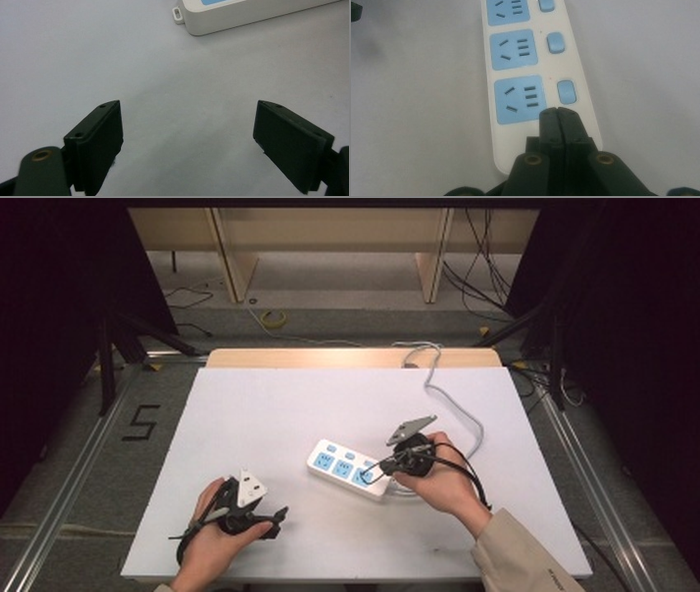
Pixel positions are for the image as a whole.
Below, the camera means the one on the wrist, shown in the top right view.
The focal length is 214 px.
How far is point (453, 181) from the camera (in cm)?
15.7
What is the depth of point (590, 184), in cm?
7.0
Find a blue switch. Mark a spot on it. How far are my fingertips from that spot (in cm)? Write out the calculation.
Where the fingertips would meet: at (554, 123), depth ~ 11.2 cm
Blue switch: at (566, 91), depth ~ 15.0 cm
Forward = object depth - fingertip depth = 15.0 - 11.2 = 3.8 cm
Right of the fingertips ~ 1.1 cm
Down from the fingertips ~ -2.0 cm
Distance = sqrt(forward**2 + right**2 + down**2) = sqrt(3.8**2 + 1.1**2 + (-2.0)**2) = 4.4 cm
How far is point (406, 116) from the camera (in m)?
0.176
